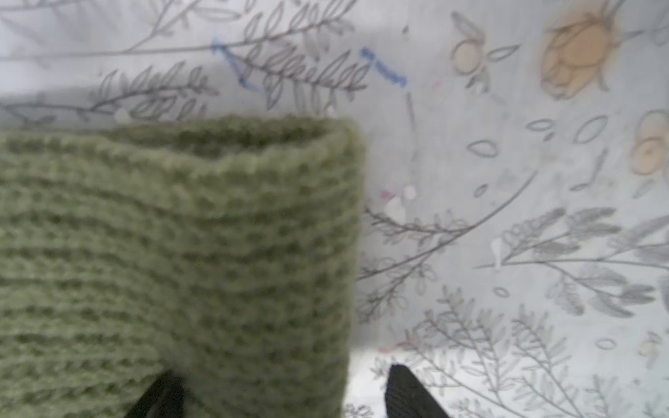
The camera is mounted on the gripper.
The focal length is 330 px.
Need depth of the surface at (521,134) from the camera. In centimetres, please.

9.8 cm

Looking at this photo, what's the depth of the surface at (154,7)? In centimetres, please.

6.8 cm

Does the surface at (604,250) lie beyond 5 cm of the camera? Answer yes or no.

Yes

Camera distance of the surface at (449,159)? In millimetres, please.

96 mm

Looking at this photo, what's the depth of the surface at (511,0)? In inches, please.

3.4 in

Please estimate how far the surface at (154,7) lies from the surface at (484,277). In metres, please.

0.114 m

